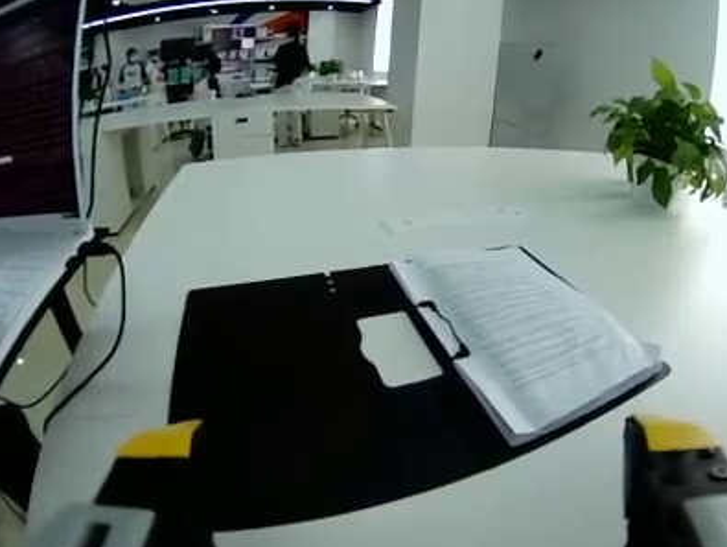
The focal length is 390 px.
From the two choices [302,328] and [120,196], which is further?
[120,196]

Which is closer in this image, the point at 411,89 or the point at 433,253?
the point at 433,253

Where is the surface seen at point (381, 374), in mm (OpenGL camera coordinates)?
(16, -94, -352)

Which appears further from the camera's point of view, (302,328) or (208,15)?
(208,15)

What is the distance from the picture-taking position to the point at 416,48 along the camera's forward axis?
99.45 inches

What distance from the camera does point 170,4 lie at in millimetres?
4866

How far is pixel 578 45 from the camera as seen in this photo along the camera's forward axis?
8.146ft

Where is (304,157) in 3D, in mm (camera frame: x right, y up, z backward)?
(-172, 324, -1055)

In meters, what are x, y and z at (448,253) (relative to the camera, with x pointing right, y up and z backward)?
(0.122, 0.029, -0.548)

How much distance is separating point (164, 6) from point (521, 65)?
19.380 feet

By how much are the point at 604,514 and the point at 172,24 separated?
778.8 centimetres

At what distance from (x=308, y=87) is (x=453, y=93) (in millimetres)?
1266

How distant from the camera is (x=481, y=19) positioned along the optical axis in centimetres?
248.1

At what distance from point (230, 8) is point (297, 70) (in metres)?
3.299

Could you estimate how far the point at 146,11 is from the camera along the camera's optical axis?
4761 millimetres

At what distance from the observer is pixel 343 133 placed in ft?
16.230

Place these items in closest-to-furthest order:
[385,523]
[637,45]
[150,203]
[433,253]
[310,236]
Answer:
1. [385,523]
2. [433,253]
3. [310,236]
4. [637,45]
5. [150,203]

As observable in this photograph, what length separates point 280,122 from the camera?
447.3cm

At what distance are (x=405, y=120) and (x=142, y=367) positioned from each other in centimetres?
290.9

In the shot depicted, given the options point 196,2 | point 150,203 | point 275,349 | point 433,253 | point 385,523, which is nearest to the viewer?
point 385,523

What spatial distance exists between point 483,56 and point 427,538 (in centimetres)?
323.0

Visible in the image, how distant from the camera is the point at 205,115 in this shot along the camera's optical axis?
7.014ft

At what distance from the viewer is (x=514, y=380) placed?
323mm
